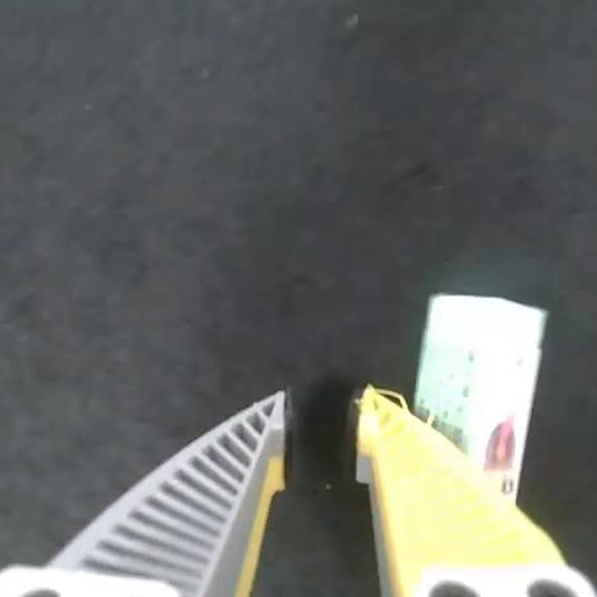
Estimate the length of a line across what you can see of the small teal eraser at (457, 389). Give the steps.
True size ≈ 2.7 cm
Opposite edges: (416, 382), (531, 403)
Apparent size = sqrt((531 - 416)^2 + (403 - 382)^2) = 117 px
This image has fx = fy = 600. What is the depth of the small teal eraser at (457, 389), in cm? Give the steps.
Depth = focal length * true size / apparent size = 600 * 2.7 / 117 = 13.8 cm
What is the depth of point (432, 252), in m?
0.14
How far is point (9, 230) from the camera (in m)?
0.15
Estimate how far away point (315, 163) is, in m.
0.14
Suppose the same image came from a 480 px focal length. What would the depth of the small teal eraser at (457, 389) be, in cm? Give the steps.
Depth = focal length * true size / apparent size = 480 * 2.7 / 117 = 11.1 cm
